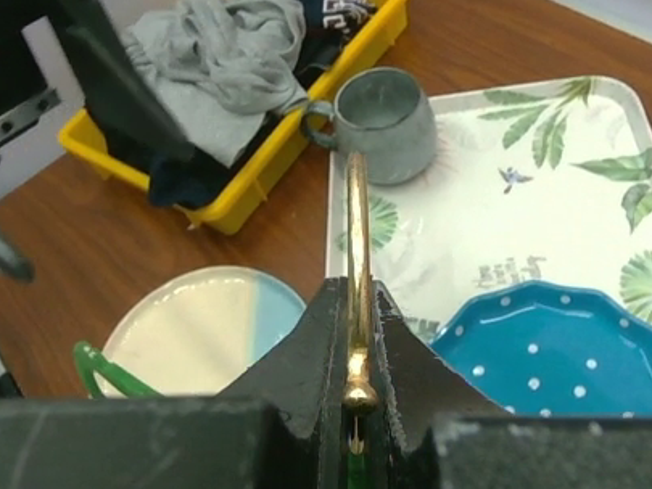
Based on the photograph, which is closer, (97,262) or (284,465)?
(284,465)

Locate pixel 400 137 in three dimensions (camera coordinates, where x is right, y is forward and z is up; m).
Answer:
(0.066, 0.558, 0.095)

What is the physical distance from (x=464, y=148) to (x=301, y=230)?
182 mm

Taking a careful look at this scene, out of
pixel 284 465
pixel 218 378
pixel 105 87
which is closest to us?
pixel 284 465

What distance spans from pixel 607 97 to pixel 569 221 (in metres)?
0.158

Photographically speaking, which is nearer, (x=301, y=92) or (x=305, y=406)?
(x=305, y=406)

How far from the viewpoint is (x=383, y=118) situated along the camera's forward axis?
590mm

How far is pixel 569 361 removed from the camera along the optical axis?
0.477 metres

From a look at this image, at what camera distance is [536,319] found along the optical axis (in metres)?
0.500

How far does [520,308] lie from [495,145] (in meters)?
0.188

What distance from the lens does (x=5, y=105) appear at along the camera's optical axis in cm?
29.8

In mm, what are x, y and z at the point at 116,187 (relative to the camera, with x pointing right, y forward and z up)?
(-235, 723, 65)

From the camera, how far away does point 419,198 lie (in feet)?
1.988

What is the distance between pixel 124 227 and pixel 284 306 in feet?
0.730

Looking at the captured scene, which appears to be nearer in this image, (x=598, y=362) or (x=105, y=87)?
(x=105, y=87)

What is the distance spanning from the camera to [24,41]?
0.295m

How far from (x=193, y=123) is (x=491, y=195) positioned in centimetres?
28.9

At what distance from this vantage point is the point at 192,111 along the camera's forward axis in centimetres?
61.1

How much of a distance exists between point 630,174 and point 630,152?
27 mm

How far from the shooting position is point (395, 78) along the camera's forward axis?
1.902ft

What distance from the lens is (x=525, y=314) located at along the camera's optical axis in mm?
505

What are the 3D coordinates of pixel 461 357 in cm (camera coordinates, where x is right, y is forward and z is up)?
(10.7, 50.0, -9.0)

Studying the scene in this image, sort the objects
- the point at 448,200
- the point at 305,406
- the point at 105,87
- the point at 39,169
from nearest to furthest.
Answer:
the point at 305,406 < the point at 105,87 < the point at 448,200 < the point at 39,169
